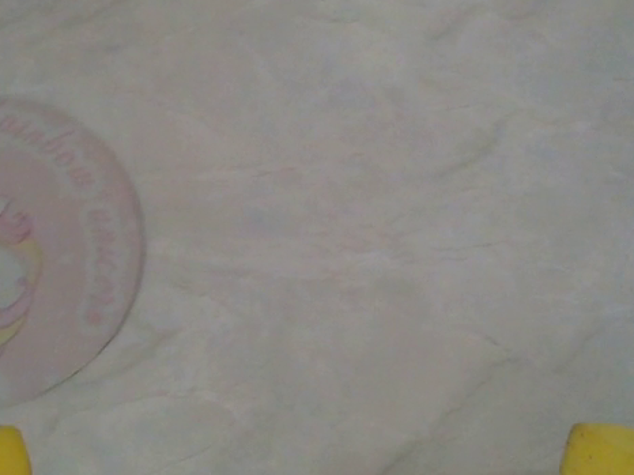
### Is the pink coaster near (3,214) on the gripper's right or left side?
left

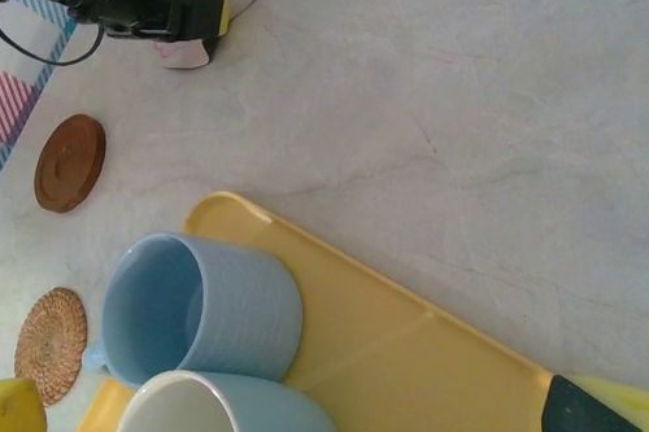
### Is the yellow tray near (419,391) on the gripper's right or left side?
right

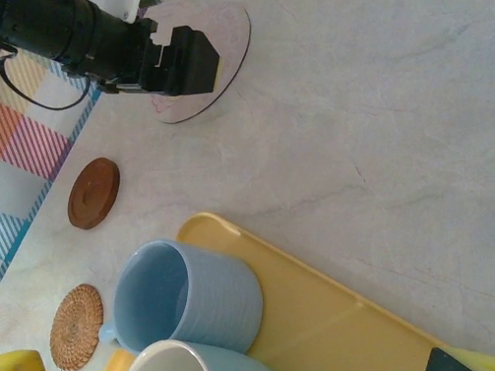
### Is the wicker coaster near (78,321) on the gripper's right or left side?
left

